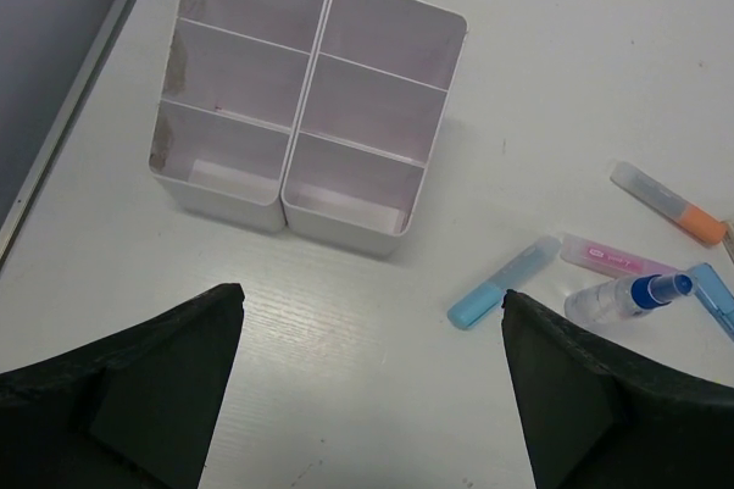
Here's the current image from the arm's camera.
> Determine the left-right offset of the pink marker from the fingertips. Measure in centimeters.
right 18.4
> What's the straight-line gap from fingertip to the white organizer at (251, 11)? Measure in centimeters.
29.2
> Along the approach vector, what's the offset from the TCP to the pink marker? Measure in centimeters.
18.3
